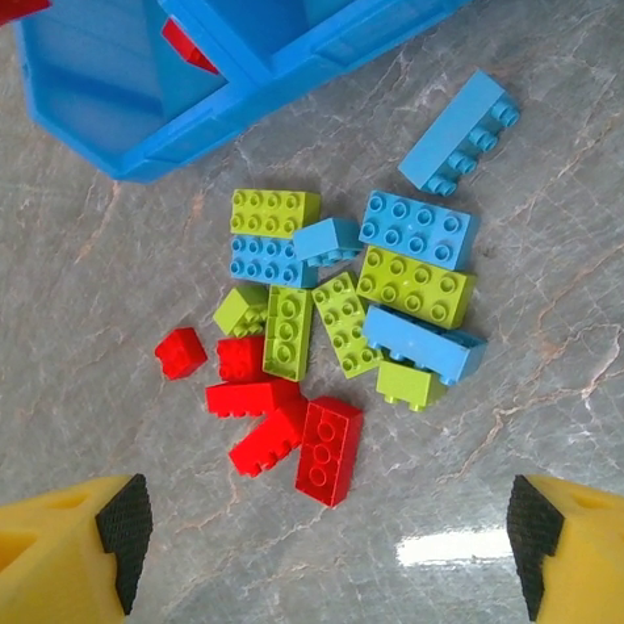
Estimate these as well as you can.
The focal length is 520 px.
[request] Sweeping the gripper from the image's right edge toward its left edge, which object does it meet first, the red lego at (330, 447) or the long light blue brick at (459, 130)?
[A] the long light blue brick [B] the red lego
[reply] [A] the long light blue brick
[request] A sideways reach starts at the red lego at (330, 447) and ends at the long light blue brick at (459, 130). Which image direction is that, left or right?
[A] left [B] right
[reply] [B] right
